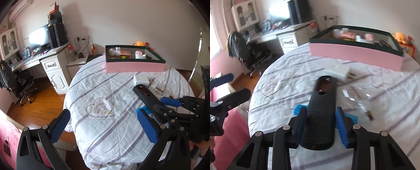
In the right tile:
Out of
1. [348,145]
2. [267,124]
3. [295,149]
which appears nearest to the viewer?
[348,145]

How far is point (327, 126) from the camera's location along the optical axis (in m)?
0.107

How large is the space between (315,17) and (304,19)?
0.261m

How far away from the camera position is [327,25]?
3.933 ft

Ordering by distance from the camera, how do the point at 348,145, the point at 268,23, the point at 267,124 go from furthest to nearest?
the point at 268,23 > the point at 267,124 > the point at 348,145

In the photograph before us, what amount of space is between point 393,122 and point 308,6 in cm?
149.0

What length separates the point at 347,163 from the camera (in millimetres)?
84

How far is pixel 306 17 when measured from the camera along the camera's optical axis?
1054mm

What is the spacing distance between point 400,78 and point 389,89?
62mm

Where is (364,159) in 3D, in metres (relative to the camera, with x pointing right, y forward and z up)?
(0.030, 0.041, -0.048)

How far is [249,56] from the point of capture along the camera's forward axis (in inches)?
51.85

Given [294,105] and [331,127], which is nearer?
[331,127]

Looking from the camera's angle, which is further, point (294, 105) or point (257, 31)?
point (257, 31)

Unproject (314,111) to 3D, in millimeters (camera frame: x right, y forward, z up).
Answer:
(-2, 128, -36)

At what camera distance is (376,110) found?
0.131m

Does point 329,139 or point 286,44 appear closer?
point 329,139

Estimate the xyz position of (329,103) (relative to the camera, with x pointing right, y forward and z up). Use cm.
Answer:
(2.0, 13.7, -2.7)

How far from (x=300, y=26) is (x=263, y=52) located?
1.033 meters

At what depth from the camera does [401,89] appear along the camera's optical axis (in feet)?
0.467

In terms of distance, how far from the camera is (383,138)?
5.5 centimetres

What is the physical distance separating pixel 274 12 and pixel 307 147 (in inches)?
73.36

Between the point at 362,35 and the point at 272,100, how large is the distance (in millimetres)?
439

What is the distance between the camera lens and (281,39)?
1.072m
